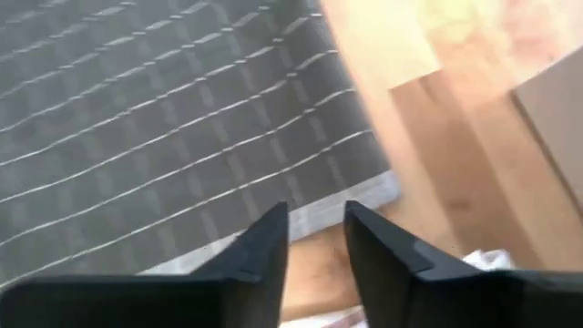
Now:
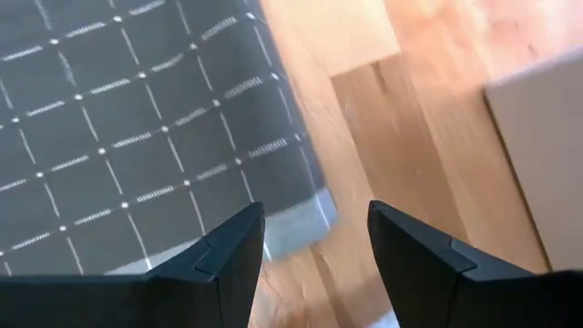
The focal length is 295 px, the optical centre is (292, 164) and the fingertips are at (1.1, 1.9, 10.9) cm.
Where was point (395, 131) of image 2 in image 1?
[443, 127]
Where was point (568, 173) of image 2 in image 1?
out of view
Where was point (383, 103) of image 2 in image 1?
[432, 107]
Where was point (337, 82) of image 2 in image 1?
[395, 92]
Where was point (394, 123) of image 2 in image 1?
[442, 121]
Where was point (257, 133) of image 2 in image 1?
[340, 127]
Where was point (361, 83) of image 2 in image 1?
[413, 92]
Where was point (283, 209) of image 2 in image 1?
[362, 180]
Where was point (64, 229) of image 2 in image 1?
[203, 203]
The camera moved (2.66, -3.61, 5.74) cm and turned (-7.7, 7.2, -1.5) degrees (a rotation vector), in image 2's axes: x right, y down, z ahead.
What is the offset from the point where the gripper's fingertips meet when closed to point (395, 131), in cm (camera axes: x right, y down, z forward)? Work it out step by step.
In image 1: (443, 127)
Lens distortion: small
Corrected for the turn = (443, 127) rotated by (7.7, -7.2, 1.5) degrees = (403, 92)
Shift in y = 92 − 131 = -39 px
Pixels from centre = 92 − 164 = -72 px
Depth = (focal length × move down − pixels from centre × move ahead) / shift = (295 × (-3.61) − (-72) × 5.74) / (-39) = (-1064.95 − (-413.28)) / (-39) = -651.67 / (-39) = 16.7 cm
Right of the camera = (x − centre x) × depth / focal length = (395 − 292) × 16.7 / 295 = 5.8 cm
Down from the camera = (y − centre y) × depth / focal length = (131 − 164) × 16.7 / 295 = -1.9 cm
From the fingertips = (right, down, depth) − fingertips = (5.8, -1.9, 16.7) − (1.1, 1.9, 10.9) = (4.7, -3.8, 5.8) cm
Between the fingers? no
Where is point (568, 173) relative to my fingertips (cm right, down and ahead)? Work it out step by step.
In image 1: out of view, so can't triangulate
Depth ≈ 13.1 cm
Right of the camera = (x − centre x) × depth / focal length = (568 − 292) × 13.1 / 295 = 12.3 cm
Down from the camera = (y − centre y) × depth / focal length = (173 − 164) × 13.1 / 295 = 0.4 cm
From the fingertips = (right, down, depth) − fingertips = (12.3, 0.4, 13.1) − (1.1, 1.9, 10.9) = (11.2, -1.5, 2.2) cm
Between the fingers? no
